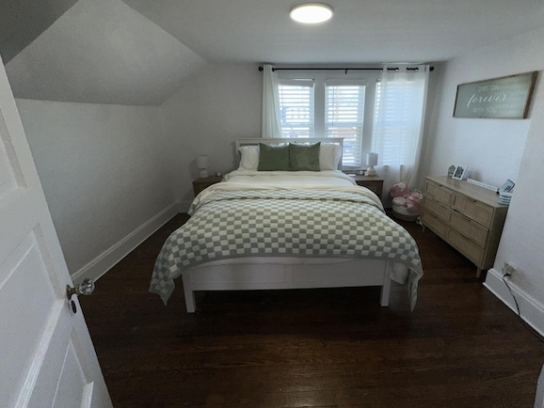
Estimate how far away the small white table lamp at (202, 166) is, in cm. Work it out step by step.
Endpoints: (202, 154), (202, 177)
True span: about 30.8 cm
Apparent span = 177 - 154 = 23 px
Focal length: about 250 px
Distance = focal length * true span / apparent span = 250 * 30.8 / 23 = 334.8 cm
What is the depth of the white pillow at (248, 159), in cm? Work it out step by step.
Endpoints: (249, 145), (249, 170)
True span: about 31.9 cm
Apparent span = 170 - 145 = 25 px
Distance = focal length * true span / apparent span = 250 * 31.9 / 25 = 319.0 cm
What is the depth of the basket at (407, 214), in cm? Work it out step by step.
Endpoints: (392, 208), (419, 216)
True span: about 38.0 cm
Apparent span = sqrt((419 - 392)^2 + (216 - 208)^2) = 28 px
Distance = focal length * true span / apparent span = 250 * 38.0 / 28 = 339.3 cm
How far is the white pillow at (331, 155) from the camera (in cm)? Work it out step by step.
Endpoints: (330, 142), (330, 170)
True span: about 35.3 cm
Apparent span = 170 - 142 = 28 px
Distance = focal length * true span / apparent span = 250 * 35.3 / 28 = 315.2 cm
